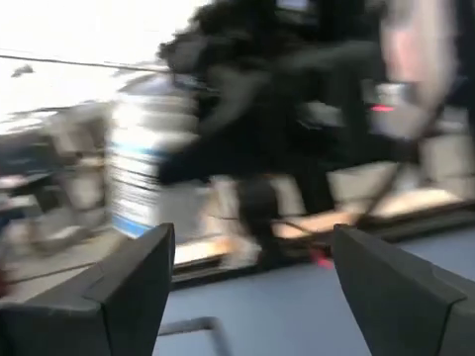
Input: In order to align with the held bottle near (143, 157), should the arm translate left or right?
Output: Left
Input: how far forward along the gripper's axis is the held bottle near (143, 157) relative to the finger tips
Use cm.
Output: 7.0 cm
